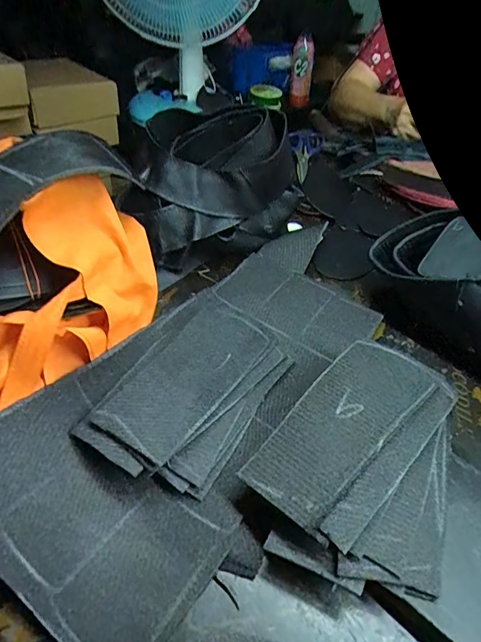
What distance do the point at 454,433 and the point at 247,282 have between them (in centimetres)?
27.9

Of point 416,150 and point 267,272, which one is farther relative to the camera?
point 416,150

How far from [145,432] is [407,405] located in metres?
0.214

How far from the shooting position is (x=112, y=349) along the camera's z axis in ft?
1.237

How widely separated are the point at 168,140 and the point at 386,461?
1.409 ft

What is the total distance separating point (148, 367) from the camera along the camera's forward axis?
15.31 inches

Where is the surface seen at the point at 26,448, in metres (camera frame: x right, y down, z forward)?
(-0.164, 0.098, 0.324)

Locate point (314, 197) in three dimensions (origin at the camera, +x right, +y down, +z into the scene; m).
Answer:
(0.123, -0.206, 0.707)

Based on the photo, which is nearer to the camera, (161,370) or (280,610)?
(280,610)

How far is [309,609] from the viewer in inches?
11.72

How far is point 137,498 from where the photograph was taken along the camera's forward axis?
13.26 inches

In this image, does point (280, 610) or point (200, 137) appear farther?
point (200, 137)

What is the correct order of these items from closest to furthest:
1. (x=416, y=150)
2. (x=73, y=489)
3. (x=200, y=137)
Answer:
1. (x=73, y=489)
2. (x=200, y=137)
3. (x=416, y=150)

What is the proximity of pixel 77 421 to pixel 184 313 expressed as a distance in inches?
6.32

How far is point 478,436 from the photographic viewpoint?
16.01 inches

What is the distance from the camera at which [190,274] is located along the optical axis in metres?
0.561

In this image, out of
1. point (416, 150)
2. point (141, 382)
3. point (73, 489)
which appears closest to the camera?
point (73, 489)

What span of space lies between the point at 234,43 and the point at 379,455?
1236 millimetres

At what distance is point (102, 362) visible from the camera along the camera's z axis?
1.217ft

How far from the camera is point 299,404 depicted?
0.369 meters

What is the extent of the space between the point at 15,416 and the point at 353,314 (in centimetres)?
36.5

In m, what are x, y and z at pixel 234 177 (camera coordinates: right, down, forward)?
(-0.007, -0.172, 0.509)

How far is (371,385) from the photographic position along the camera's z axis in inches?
14.50
